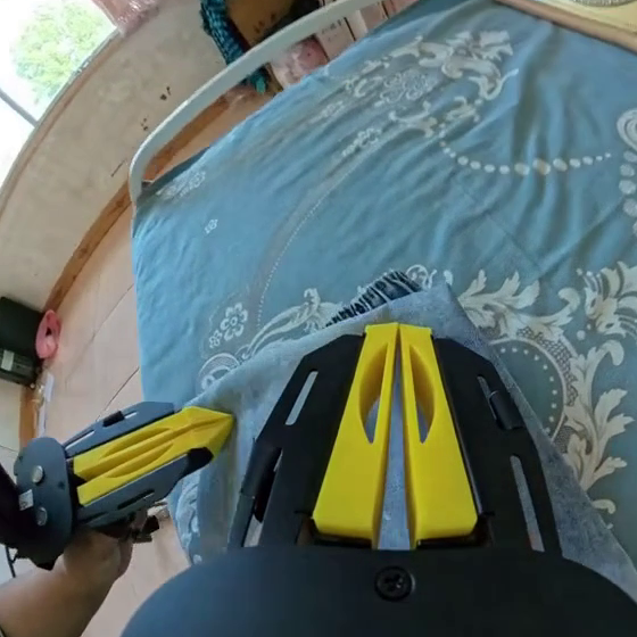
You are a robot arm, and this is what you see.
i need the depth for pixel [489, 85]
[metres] 0.321 metres
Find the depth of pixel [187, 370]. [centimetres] 39.0 centimetres
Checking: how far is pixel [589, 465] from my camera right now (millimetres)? 152 millimetres
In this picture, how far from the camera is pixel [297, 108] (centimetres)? 50.5 centimetres
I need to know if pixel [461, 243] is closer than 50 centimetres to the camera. yes
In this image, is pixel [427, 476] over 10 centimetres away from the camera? no
